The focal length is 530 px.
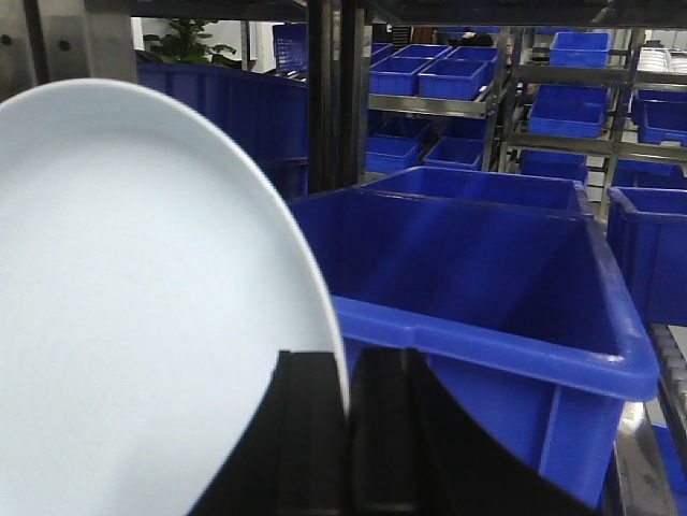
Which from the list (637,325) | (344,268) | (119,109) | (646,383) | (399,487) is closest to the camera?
(399,487)

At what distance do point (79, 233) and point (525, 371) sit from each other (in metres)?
0.208

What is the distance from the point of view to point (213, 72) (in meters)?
0.824

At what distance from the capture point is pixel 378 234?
74.8 cm

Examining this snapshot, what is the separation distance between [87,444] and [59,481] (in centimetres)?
1.4

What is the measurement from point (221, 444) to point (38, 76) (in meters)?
0.390

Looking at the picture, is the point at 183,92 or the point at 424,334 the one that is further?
the point at 183,92

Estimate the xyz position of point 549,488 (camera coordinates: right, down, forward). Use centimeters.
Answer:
(2.6, 3.1, 6.7)

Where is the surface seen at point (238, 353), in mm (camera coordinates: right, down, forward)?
(-28, 31, 145)

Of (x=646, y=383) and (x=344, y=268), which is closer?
(x=646, y=383)

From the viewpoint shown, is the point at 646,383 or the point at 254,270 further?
the point at 646,383

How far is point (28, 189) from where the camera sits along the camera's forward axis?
159 mm

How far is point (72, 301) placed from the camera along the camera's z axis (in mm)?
162

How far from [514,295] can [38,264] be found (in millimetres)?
624

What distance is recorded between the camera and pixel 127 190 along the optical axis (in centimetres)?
15.2

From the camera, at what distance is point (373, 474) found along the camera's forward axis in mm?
78

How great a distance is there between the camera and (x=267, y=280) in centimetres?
14.1

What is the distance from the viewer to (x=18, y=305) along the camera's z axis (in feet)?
0.541

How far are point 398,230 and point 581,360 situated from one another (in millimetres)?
486

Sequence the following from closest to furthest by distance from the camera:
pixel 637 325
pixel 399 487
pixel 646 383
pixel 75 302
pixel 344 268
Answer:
pixel 399 487 → pixel 75 302 → pixel 646 383 → pixel 637 325 → pixel 344 268

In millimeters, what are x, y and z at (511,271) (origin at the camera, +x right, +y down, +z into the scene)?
(218, 40, 691)

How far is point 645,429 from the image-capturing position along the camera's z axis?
0.468 metres
